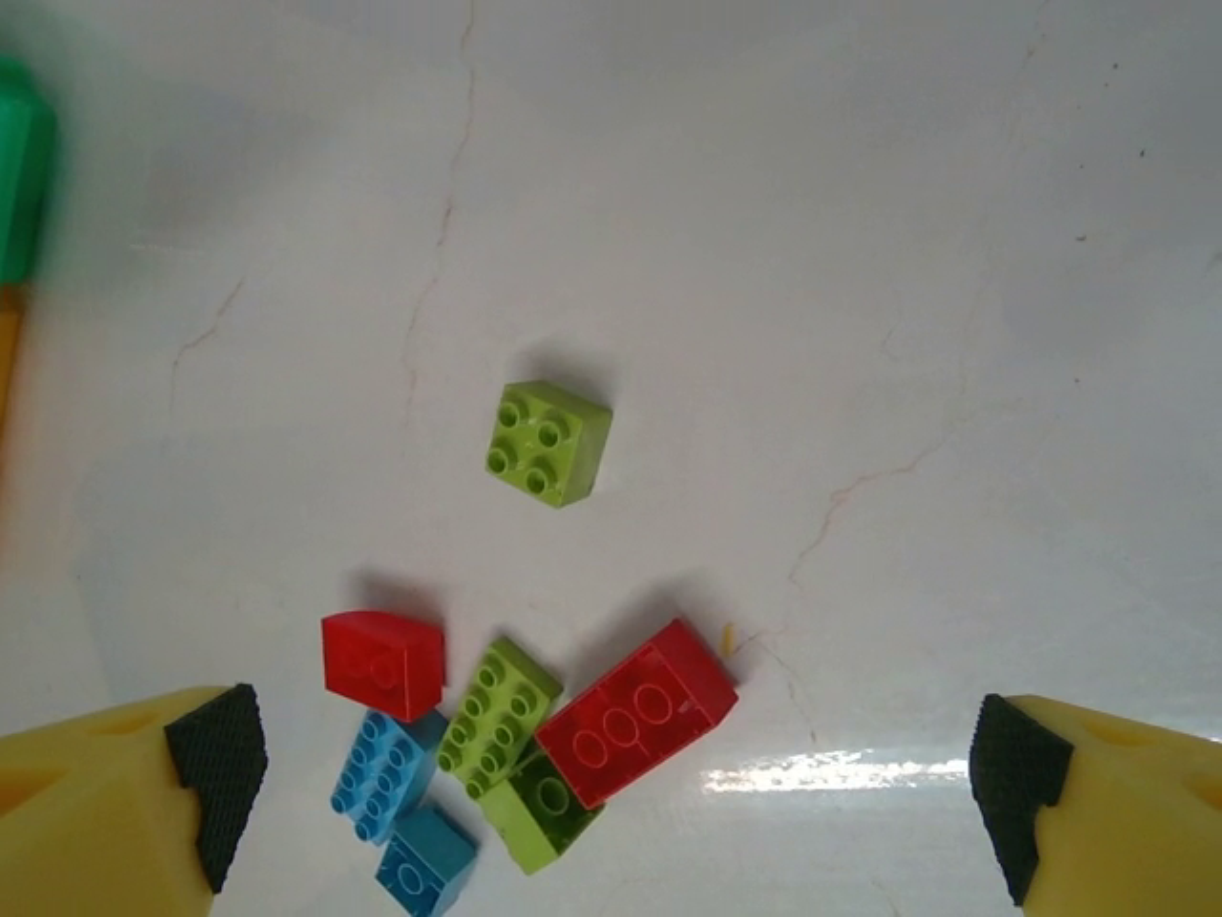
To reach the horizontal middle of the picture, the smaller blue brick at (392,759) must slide right.
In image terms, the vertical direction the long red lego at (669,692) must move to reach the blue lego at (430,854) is down.
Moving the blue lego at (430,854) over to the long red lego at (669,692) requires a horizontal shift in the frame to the right.
